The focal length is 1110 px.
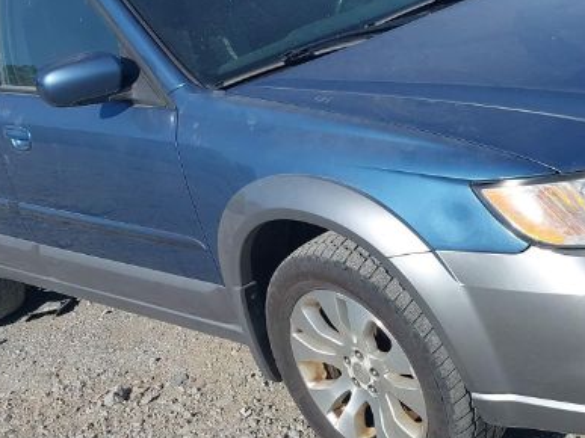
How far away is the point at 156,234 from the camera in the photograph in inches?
145

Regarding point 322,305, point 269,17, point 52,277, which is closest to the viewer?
point 322,305

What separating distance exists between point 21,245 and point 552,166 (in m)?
2.56

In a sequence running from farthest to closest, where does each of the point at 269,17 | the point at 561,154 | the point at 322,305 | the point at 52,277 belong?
the point at 52,277 → the point at 269,17 → the point at 322,305 → the point at 561,154

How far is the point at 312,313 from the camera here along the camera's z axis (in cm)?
318

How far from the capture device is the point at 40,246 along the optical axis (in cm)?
439

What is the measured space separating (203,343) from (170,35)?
5.03ft

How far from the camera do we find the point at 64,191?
4014 millimetres

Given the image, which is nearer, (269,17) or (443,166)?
(443,166)

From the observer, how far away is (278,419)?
3847 millimetres

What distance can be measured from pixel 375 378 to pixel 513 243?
2.28ft

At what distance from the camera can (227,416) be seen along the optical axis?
399cm

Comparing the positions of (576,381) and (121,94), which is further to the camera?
(121,94)

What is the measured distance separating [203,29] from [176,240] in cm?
68

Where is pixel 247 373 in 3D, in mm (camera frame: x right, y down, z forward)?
(-169, 586, 4243)

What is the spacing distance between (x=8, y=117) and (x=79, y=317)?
1466 mm

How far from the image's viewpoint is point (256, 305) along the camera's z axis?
345 centimetres

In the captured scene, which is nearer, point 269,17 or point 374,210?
point 374,210

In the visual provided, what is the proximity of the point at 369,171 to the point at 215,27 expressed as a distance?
1.00 meters

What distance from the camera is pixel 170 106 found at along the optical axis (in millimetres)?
3457

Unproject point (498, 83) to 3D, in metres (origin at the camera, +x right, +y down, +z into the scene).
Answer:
(0.55, -0.36, 2.95)

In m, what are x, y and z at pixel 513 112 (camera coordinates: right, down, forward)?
(0.56, -0.27, 2.79)

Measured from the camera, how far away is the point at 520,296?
8.50ft
